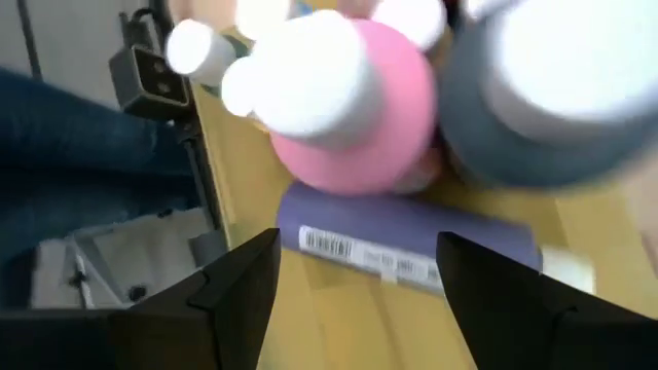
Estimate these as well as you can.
1. what correction lines the end effector up with the blue-grey bottle at (545, 103)? horizontal and vertical
Move 3.4 cm to the right and 4.8 cm up.
2. Can you tell how far the blue-grey bottle at (545, 103) is from the camera?
Around 6.8 cm.
